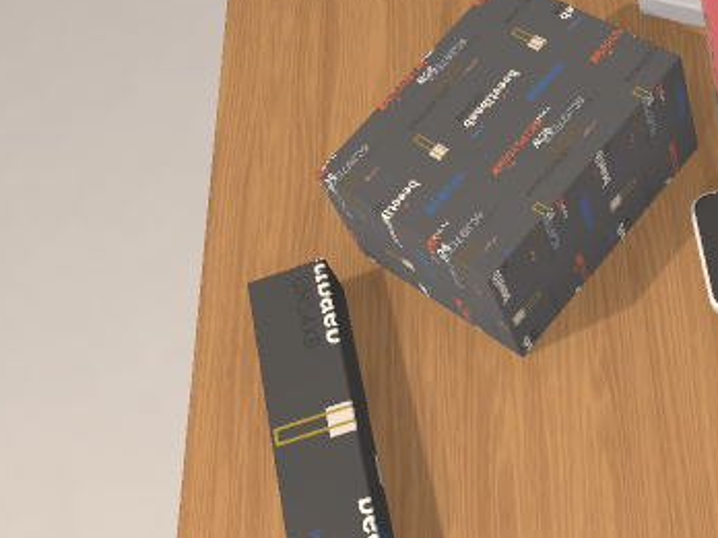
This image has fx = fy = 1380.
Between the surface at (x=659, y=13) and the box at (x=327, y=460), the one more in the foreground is the box at (x=327, y=460).
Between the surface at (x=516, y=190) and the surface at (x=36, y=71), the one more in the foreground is the surface at (x=516, y=190).
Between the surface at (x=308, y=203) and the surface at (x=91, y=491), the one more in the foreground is the surface at (x=308, y=203).
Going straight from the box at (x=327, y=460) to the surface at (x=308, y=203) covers 7 inches.
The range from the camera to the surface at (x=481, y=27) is 28 inches.
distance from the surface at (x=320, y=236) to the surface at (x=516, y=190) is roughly 6 inches
